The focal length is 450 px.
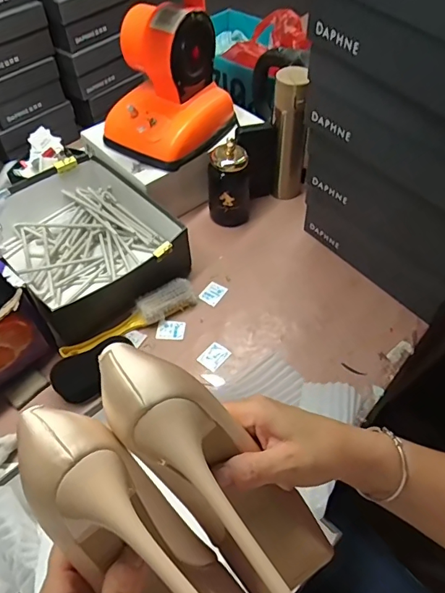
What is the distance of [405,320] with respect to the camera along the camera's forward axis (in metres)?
0.743

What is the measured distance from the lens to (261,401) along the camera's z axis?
0.337 m

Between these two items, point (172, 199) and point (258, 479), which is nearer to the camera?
point (258, 479)

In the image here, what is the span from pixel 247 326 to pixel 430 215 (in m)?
0.318

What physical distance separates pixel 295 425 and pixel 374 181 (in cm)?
42.9

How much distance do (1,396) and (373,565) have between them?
0.550 metres

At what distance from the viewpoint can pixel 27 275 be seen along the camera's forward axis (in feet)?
2.629

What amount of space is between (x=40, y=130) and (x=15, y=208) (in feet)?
0.703

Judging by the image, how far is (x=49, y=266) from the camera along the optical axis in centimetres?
79.4

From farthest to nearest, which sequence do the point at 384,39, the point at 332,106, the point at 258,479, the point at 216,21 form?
the point at 216,21, the point at 332,106, the point at 384,39, the point at 258,479

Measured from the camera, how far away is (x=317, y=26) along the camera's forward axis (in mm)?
558

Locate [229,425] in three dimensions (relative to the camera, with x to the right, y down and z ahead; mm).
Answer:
(5, 90, 311)

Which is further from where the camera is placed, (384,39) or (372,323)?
(372,323)

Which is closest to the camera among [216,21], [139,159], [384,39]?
[384,39]

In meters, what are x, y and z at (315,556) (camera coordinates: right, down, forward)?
(0.066, 0.185, 0.316)

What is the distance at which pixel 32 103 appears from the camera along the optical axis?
0.969 m

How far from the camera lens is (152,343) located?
2.376ft

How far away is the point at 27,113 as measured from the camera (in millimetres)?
970

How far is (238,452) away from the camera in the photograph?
1.012ft

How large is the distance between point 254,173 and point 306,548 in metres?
0.699

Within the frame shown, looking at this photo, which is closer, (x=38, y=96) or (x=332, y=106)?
(x=332, y=106)

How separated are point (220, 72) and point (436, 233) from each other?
2.141ft

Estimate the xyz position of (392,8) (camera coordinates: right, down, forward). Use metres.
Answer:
(0.170, -0.287, 0.462)
